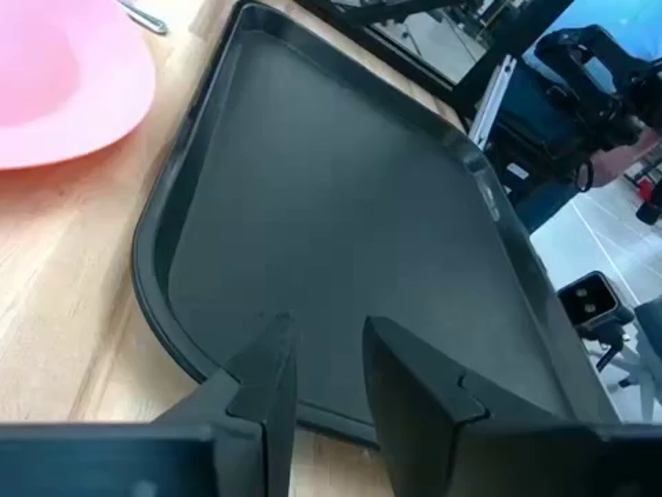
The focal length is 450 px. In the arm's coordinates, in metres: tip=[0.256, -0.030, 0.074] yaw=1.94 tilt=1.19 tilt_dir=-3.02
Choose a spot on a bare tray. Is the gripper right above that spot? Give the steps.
Bare tray: pixel (370, 236)
Where the gripper would land: (207, 436)
Gap right in the picture: about 0.087 m
Gap up in the picture: about 0.138 m
Picture right, in the arm's axes = (cos(yaw), sin(yaw)) = (cos(1.94), sin(1.94)) = (-0.361, 0.933)
Picture up, in the arm's axes = (-sin(yaw), cos(yaw)) = (-0.933, -0.361)
Move = gap right * picture right + gap up * picture up = 0.087 * (-0.361, 0.933) + 0.138 * (-0.933, -0.361) = (-0.160, 0.031) m
Goal = tip + move = (0.256, -0.030) + (-0.160, 0.031) = (0.096, 0.001) m
Distance to move = sqrt((-0.160)^2 + 0.031^2) = 0.163 m
Lined up (within 0.02 m)? 0.163 >= 0.02, so no
